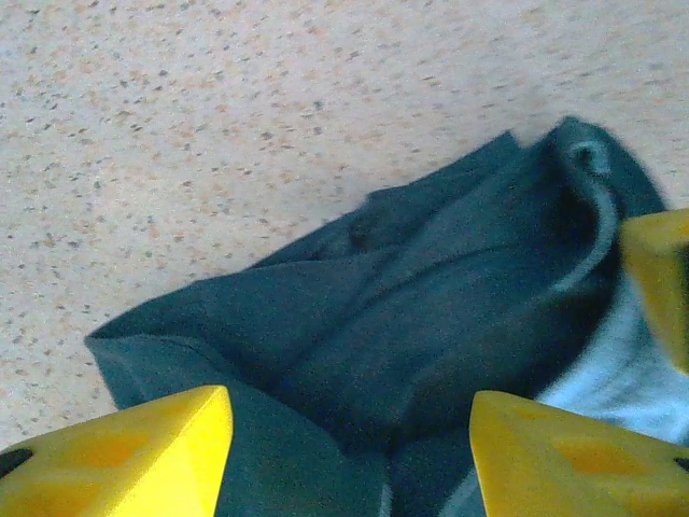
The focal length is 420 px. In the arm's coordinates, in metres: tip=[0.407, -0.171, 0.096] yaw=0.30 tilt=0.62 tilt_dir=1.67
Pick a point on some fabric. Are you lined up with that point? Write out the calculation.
Fabric: at (472, 279)
Going straight down, the gripper lands at: (328, 376)
Offset right in the picture ≈ 0.050 m
Offset up in the picture ≈ 0.034 m
Picture right, in the arm's axes = (cos(yaw), sin(yaw)) = (cos(0.30), sin(0.30)) = (0.955, 0.296)
Picture up, in the arm's axes = (-sin(yaw), cos(yaw)) = (-0.296, 0.955)
Move = offset right * picture right + offset up * picture up = 0.050 * (0.955, 0.296) + 0.034 * (-0.296, 0.955) = (0.038, 0.047) m
New position = tip + move = (0.407, -0.171) + (0.038, 0.047) = (0.445, -0.124) m
Distance to move = sqrt(0.038^2 + 0.047^2) = 0.060 m
Lined up (within 0.02 m)? 0.060 >= 0.02, so no
